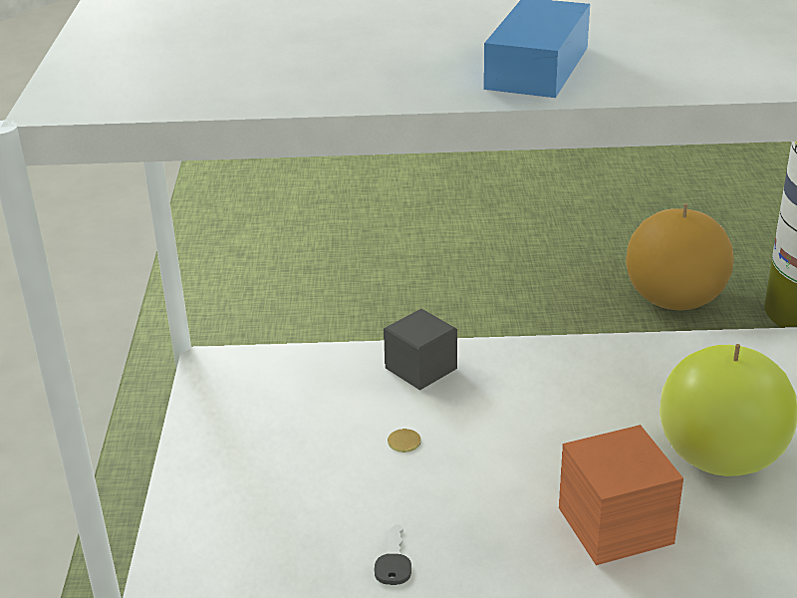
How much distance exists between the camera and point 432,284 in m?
0.895

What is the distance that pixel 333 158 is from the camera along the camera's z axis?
1080 millimetres

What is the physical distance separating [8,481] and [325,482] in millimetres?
1247

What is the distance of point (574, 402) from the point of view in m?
0.743

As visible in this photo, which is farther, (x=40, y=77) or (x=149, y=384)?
(x=149, y=384)

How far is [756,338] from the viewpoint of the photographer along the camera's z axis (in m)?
0.796

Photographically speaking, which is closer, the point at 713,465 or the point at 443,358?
the point at 713,465

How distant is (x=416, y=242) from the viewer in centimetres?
94.8

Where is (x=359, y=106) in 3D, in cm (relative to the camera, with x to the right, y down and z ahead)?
(-1.5, -7.4, 45.4)

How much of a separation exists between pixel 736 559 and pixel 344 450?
23.2 cm

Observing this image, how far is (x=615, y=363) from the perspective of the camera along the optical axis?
0.777 m

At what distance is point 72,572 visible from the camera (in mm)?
654

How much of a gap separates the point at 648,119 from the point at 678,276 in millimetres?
383

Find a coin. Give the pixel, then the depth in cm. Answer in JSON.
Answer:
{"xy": [403, 441], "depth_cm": 71.3}

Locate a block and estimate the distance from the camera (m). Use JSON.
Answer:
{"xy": [620, 493], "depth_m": 0.603}

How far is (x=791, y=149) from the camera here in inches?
30.99

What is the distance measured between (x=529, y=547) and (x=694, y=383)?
12.9 cm

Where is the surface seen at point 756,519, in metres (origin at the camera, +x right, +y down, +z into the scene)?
(0.197, 0.122, 0.651)

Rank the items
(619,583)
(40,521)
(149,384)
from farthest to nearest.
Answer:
(40,521) → (149,384) → (619,583)
